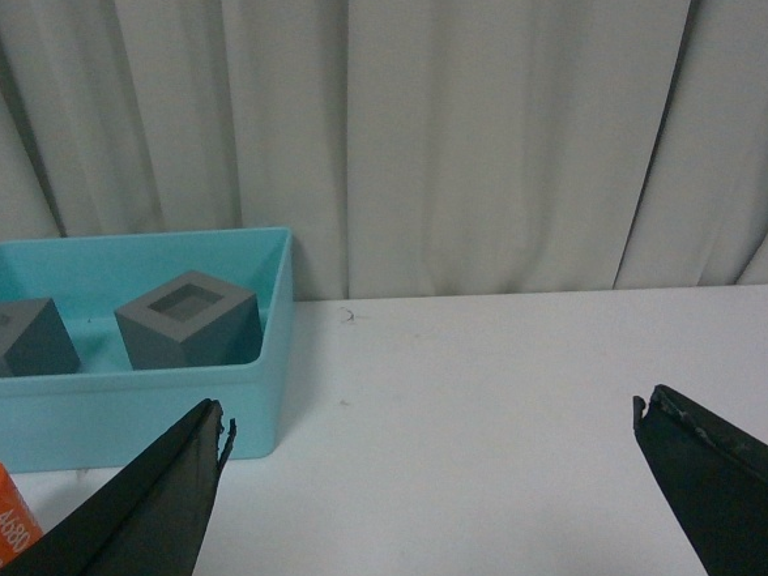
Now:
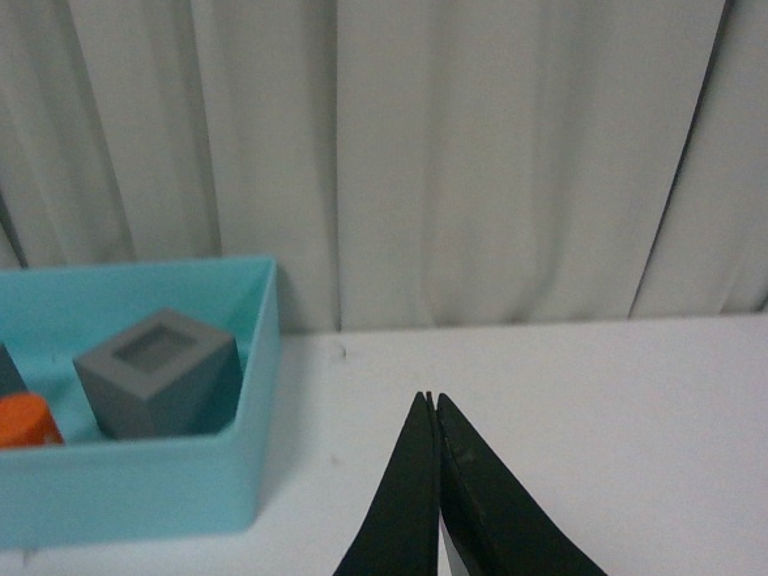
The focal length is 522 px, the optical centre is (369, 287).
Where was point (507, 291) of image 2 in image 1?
[501, 263]
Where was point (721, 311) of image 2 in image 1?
[698, 283]
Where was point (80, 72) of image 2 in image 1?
[122, 59]
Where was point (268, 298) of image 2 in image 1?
[285, 262]
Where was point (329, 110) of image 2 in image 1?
[341, 94]
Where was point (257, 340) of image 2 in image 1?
[276, 296]
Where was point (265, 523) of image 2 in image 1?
[283, 451]
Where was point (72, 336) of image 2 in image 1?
[107, 299]
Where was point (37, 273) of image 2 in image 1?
[77, 241]
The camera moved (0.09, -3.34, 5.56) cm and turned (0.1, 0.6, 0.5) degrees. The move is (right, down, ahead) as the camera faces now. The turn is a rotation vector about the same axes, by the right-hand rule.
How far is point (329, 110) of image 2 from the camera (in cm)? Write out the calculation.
In image 1: (341, 94)
Lens distortion: small
Without the rotation = (341, 94) rotated by (-0.1, -0.6, -0.5) degrees = (334, 95)
Parallax in y = 95 - 110 = -15 px
Pixels from centre = 95 - 287 = -192 px
Depth = (focal length * move down - pixels from centre * move ahead) / parallax = (522 * (-3.34) - (-192) * 5.56) / (-15) = (-1743.48 - (-1067.52)) / (-15) = -675.96 / (-15) = 45.1 cm
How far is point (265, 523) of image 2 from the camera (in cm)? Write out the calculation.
In image 1: (283, 451)
Lens distortion: small
Without the rotation = (283, 451) rotated by (-0.1, -0.6, -0.5) degrees = (279, 453)
Parallax in y = 453 - 523 = -70 px
Pixels from centre = 453 - 287 = 166 px
Depth = (focal length * move down - pixels from centre * move ahead) / parallax = (522 * (-3.34) - 166 * 5.56) / (-70) = (-1743.48 - 922.96) / (-70) = -2666.44 / (-70) = 38.1 cm
